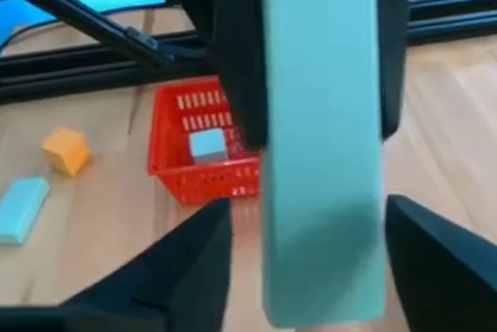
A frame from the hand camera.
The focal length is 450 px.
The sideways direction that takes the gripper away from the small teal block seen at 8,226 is right.
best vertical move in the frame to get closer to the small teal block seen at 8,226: down
